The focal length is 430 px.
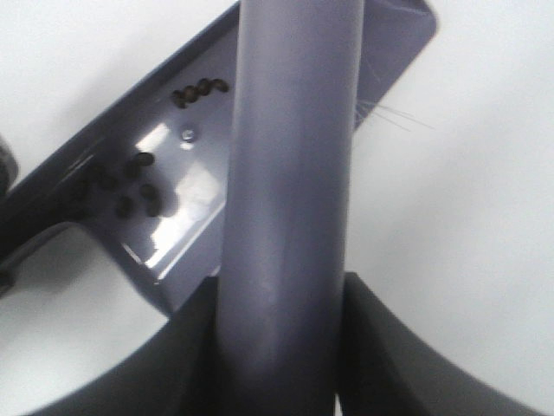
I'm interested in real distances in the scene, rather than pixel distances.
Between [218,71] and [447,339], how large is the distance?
219 mm

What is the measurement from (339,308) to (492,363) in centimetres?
20.8

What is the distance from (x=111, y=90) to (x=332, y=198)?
0.751ft

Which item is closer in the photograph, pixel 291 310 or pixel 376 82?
pixel 291 310

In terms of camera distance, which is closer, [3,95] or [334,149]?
[334,149]

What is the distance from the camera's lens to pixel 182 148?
283 mm

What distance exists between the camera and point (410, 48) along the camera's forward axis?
0.271m

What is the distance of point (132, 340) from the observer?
26.6cm

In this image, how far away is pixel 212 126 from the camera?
285mm

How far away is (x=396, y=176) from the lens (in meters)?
0.265

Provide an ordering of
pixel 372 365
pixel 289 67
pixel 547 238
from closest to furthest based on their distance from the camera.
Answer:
1. pixel 372 365
2. pixel 289 67
3. pixel 547 238

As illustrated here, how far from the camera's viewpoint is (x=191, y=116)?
0.286 metres

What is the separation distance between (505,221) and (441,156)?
5.4 centimetres

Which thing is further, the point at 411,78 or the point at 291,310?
the point at 411,78

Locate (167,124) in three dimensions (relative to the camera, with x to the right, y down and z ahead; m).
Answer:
(-0.072, -0.045, 0.284)

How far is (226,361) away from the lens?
0.299ft

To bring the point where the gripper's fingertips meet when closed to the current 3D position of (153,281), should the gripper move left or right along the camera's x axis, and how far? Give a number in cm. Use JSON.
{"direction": "left", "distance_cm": 7.8}

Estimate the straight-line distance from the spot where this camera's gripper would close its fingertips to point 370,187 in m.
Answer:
0.158

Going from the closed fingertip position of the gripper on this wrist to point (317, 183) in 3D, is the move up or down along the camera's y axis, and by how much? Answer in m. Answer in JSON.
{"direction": "up", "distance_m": 0.034}

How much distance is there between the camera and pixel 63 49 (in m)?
0.284

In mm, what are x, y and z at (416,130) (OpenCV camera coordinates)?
(87, -39, 270)

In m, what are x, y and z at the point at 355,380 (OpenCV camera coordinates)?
(0.014, 0.033, 0.077)

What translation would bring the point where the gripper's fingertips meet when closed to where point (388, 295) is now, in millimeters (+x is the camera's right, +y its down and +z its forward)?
(65, 29, 135)

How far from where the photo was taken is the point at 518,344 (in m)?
0.257

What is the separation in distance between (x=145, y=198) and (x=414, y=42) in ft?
0.641

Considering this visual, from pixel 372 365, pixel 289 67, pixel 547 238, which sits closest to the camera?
pixel 372 365

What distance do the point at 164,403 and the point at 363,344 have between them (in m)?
0.039
